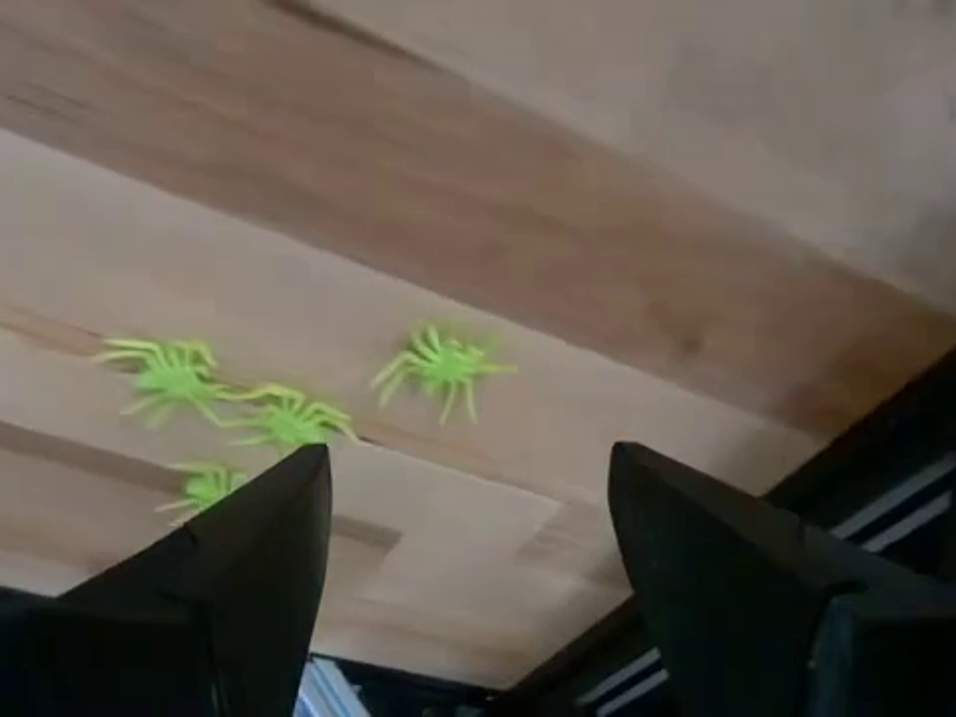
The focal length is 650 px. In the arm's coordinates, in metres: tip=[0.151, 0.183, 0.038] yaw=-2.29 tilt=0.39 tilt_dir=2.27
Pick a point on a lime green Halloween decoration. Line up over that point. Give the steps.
Lime green Halloween decoration: at (443, 361)
Where the gripper would land: (480, 302)
Offset right in the picture ≈ -0.008 m
Offset up in the picture ≈ -0.017 m
Picture right, in the arm's axes = (cos(yaw), sin(yaw)) = (cos(-2.29), sin(-2.29)) = (-0.659, -0.752)
Picture up, in the arm's axes = (-sin(yaw), cos(yaw)) = (0.752, -0.659)
Move = offset right × picture right + offset up × picture up = -0.008 × (-0.659, -0.752) + (-0.017) × (0.752, -0.659) = (-0.008, 0.017) m
Goal = tip + move = (0.151, 0.183) + (-0.008, 0.017) = (0.143, 0.200) m
Length of the move = √((-0.008)² + 0.017²) = 0.019 m
Already lined up (within 0.02 m)? 0.019 < 0.02, so yes
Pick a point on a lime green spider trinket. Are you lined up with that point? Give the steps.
Lime green spider trinket: at (174, 361)
Where the gripper would land: (480, 302)
Offset right in the picture ≈ -0.073 m
Offset up in the picture ≈ -0.019 m
Picture right, in the arm's axes = (cos(yaw), sin(yaw)) = (cos(-2.29), sin(-2.29)) = (-0.659, -0.752)
Picture up, in the arm's axes = (-sin(yaw), cos(yaw)) = (0.752, -0.659)
Move = offset right × picture right + offset up × picture up = -0.073 × (-0.659, -0.752) + (-0.019) × (0.752, -0.659) = (0.034, 0.067) m
Goal = tip + move = (0.151, 0.183) + (0.034, 0.067) = (0.185, 0.250) m
Length of the move = √(0.034² + 0.067²) = 0.075 m
Lined up (within 0.02 m)? 0.075 ≥ 0.02, so no
